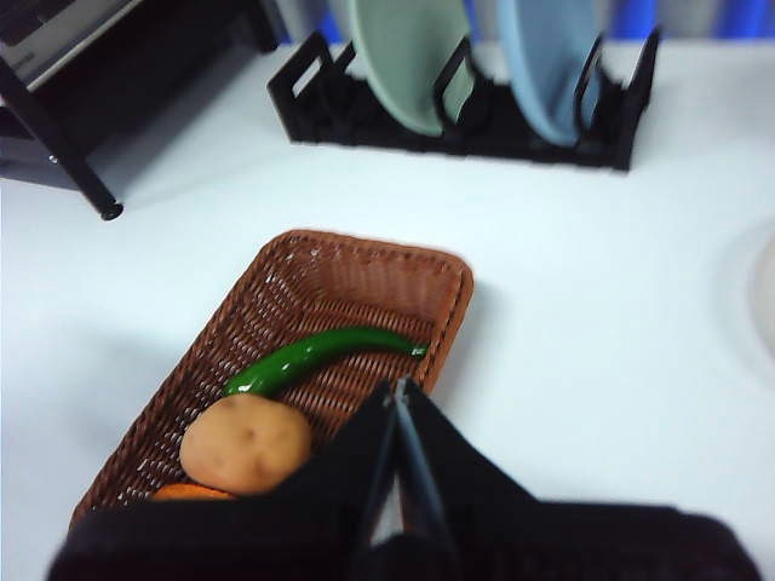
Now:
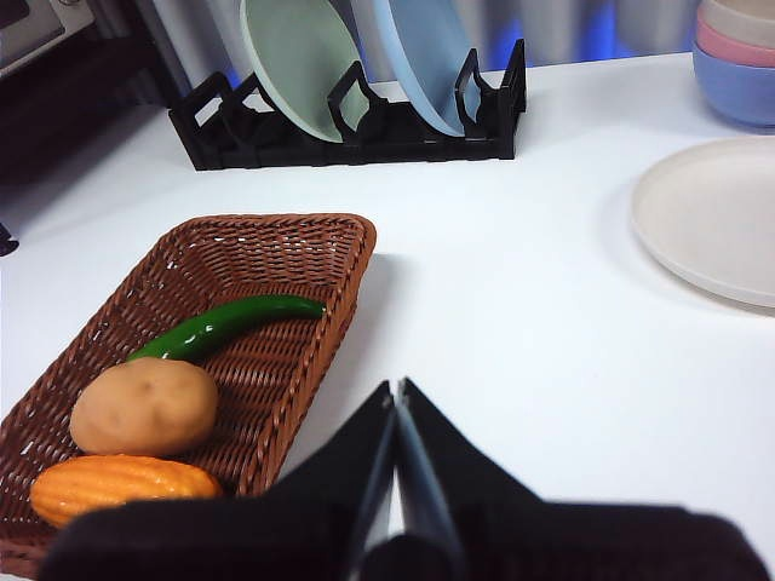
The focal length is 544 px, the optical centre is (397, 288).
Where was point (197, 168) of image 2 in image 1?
[292, 139]
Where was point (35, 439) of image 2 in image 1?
[149, 457]
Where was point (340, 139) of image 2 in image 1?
[439, 130]
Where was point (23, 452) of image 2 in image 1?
[139, 468]
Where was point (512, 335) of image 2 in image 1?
[604, 404]
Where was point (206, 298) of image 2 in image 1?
[300, 310]
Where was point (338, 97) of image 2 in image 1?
[442, 85]
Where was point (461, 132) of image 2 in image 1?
[573, 140]
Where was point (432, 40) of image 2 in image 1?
[555, 25]
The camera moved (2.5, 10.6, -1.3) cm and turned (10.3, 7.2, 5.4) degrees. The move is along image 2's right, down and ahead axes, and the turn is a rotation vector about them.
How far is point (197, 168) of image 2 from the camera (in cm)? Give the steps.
Same point in image 1: (292, 139)
Lens distortion: small
Without the rotation = (292, 139) rotated by (-10.3, -7.2, -5.4) degrees = (214, 251)
Disparity in y = 251 - 168 = 83 px
Pixels from centre = 251 - 288 = -37 px
Depth = (focal length · move down - pixels from centre · move ahead) / disparity = (544 · 10.6 - (-37) · (-1.3)) / 83 = (5766.4 - 48.1) / 83 = 5718.3 / 83 = 68.9 cm
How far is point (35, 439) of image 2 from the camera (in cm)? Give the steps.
Same point in image 1: (149, 457)
Lens distortion: small
Without the rotation = (149, 457) rotated by (-10.3, -7.2, -5.4) degrees = (60, 620)
Disparity in y = 620 - 439 = 181 px
Pixels from centre = 620 - 288 = 332 px
Depth = (focal length · move down - pixels from centre · move ahead) / disparity = (544 · 10.6 - 332 · (-1.3)) / 181 = (5766.4 - (-431.6)) / 181 = 6198 / 181 = 34.2 cm
